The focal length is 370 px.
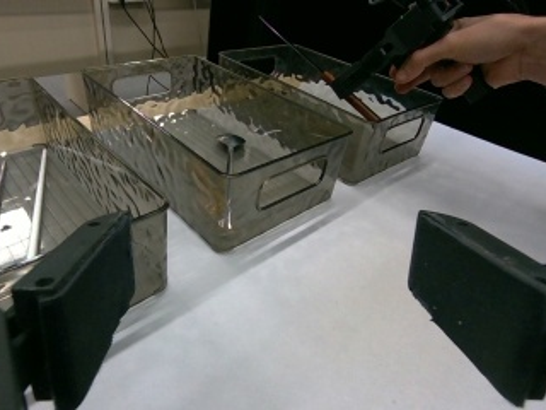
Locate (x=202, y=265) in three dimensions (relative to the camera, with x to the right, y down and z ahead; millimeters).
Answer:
(-56, 48, 288)

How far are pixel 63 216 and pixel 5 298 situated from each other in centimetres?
14.9

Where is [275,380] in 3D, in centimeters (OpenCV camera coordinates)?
(0.1, 10.5, 22.3)

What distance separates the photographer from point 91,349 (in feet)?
0.23

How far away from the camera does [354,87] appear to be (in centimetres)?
41.7

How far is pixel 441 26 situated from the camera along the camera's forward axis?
14.15 inches

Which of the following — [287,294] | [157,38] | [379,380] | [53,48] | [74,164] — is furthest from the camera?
[157,38]

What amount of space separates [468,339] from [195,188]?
236 mm

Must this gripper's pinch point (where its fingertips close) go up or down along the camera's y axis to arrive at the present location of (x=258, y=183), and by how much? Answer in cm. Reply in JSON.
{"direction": "up", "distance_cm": 2.4}

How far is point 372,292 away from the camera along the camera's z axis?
293 mm

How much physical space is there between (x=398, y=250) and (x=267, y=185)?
0.14 meters

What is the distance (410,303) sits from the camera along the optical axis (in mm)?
290

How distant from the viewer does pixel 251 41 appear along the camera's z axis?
113.8 cm

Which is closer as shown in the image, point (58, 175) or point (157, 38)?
point (58, 175)

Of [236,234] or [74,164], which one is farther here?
[74,164]

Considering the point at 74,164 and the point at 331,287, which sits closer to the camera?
the point at 331,287

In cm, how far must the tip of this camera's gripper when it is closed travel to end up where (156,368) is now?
15.3

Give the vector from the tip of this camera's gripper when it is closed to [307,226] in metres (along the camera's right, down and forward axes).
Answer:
(0.031, 0.012, 0.233)

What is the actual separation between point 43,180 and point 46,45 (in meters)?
1.02

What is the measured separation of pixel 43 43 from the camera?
3.579ft

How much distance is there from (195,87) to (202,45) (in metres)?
1.17

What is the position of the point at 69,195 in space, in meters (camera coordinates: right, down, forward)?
(-0.188, -0.009, 0.327)

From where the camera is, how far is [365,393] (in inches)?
8.89

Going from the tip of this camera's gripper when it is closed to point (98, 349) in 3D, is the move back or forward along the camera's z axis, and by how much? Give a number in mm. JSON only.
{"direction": "back", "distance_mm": 41}

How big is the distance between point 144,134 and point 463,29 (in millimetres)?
308

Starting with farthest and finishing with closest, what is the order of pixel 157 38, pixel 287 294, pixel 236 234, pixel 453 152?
pixel 157 38, pixel 453 152, pixel 236 234, pixel 287 294

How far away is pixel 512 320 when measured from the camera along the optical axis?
72 millimetres
